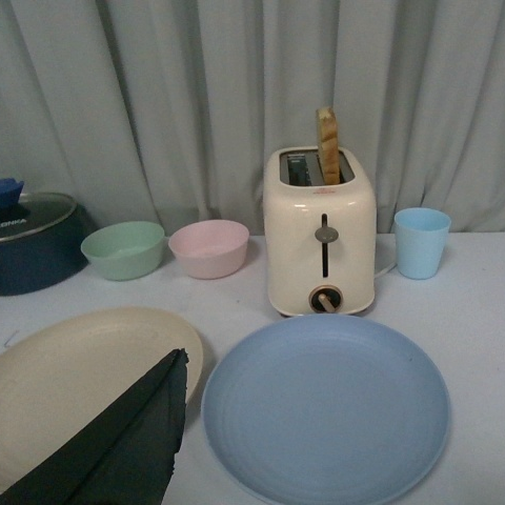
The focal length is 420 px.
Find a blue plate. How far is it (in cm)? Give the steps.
Position in the image: (325, 407)
Endpoints: (202, 409), (448, 409)
Apparent span = 448 - 202 = 246 px
True span ≈ 21.9 cm
Distance = focal length · true span / apparent span = 420 · 21.9 / 246 = 37.4 cm
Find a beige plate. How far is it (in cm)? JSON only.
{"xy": [43, 389], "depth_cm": 42.0}
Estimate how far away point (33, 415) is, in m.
0.394
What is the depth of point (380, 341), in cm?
45.7
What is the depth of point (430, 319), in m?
0.517
